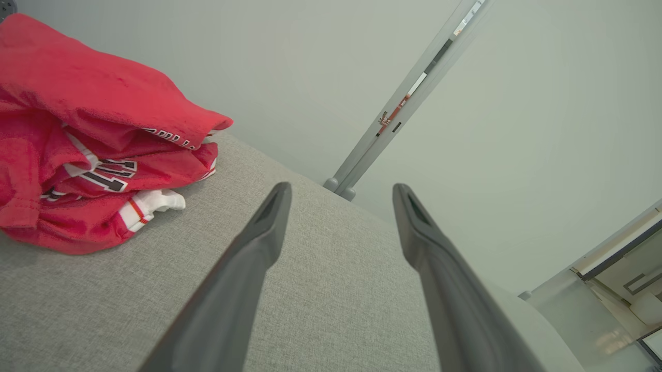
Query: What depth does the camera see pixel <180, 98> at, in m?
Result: 0.237 m
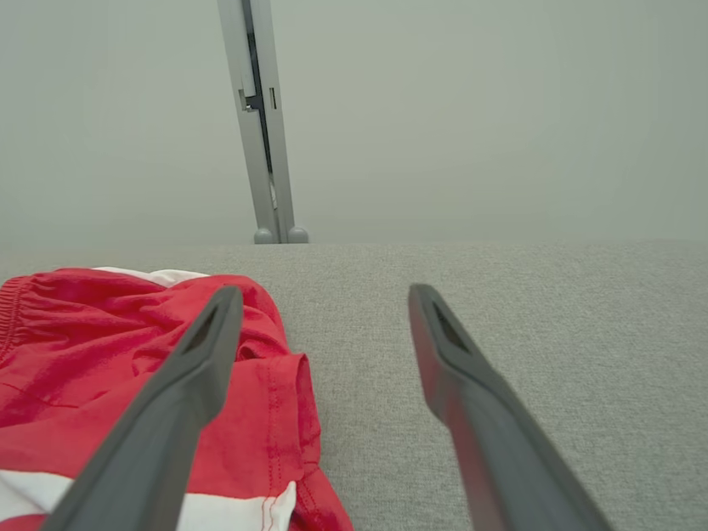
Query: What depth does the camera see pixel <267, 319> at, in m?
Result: 0.274 m
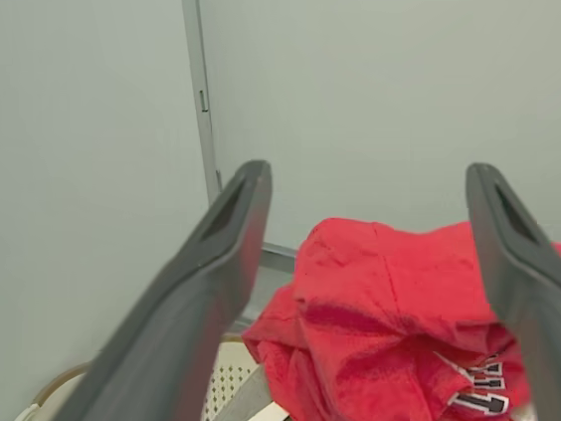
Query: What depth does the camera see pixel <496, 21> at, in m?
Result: 0.648 m
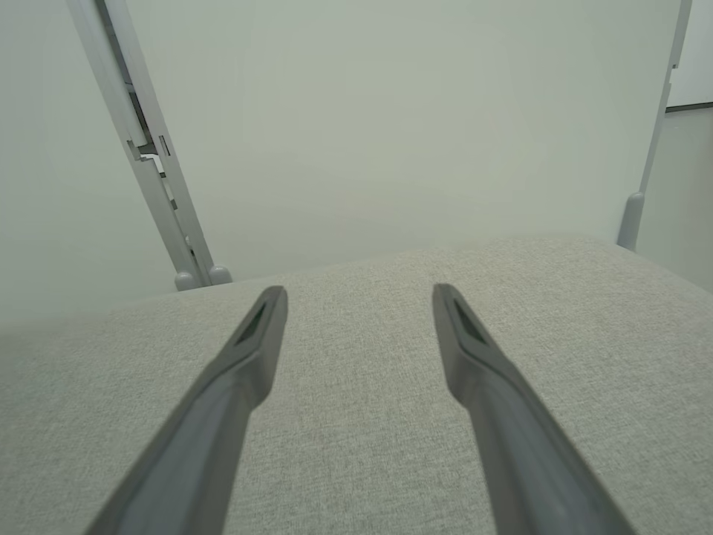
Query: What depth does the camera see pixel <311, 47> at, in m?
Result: 0.581 m
